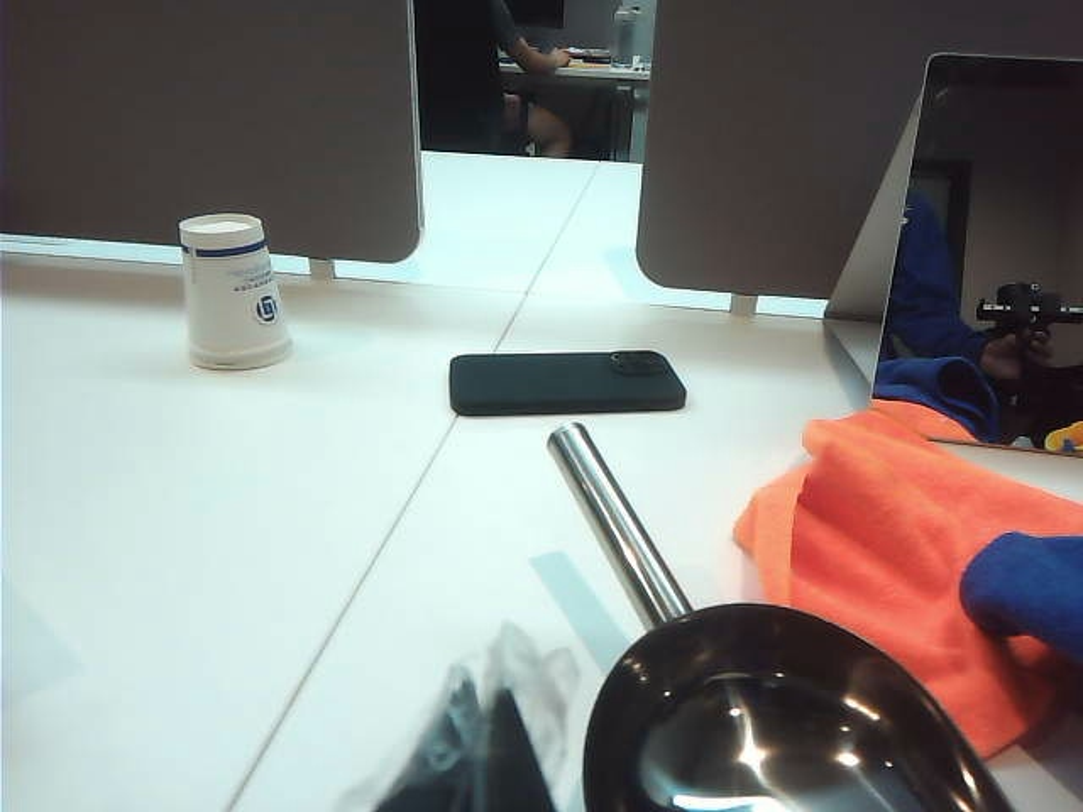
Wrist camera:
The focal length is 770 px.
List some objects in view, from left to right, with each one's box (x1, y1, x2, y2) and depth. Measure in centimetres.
1. white paper cup: [179, 213, 291, 369], 54.5 cm
2. black smartphone: [448, 350, 685, 416], 53.3 cm
3. black frying pan: [550, 425, 1010, 812], 24.7 cm
4. orange cloth: [734, 401, 1083, 756], 35.9 cm
5. mirror: [875, 54, 1083, 453], 48.3 cm

